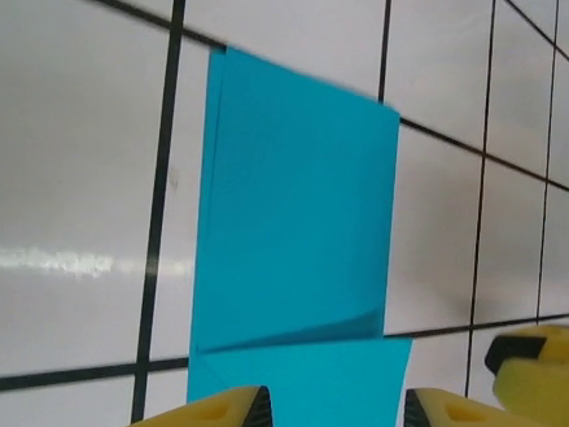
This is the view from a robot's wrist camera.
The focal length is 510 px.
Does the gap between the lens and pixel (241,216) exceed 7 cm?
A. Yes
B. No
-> A.
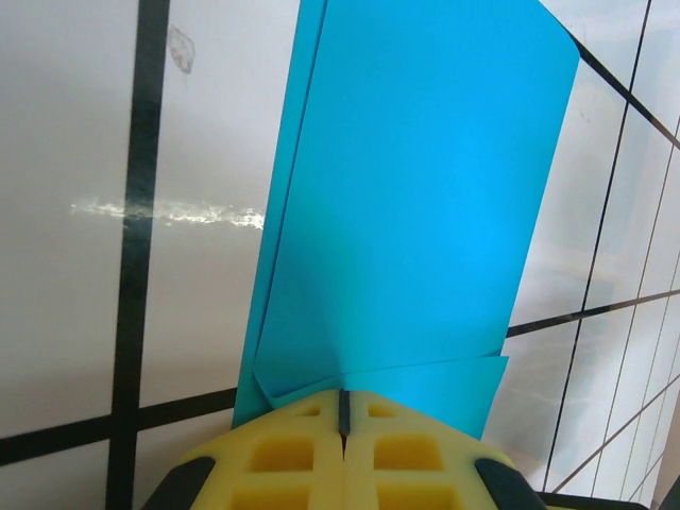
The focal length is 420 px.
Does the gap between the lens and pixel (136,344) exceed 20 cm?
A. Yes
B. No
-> B.
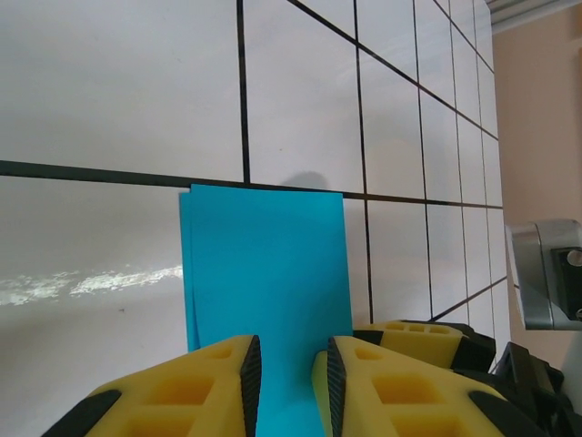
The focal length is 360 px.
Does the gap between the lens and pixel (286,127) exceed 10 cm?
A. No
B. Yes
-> B.
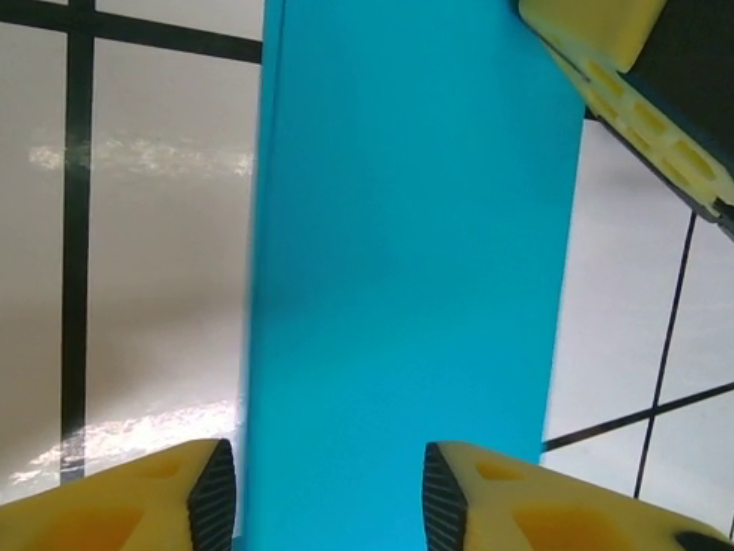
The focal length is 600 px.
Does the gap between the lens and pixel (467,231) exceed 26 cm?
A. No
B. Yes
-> A.
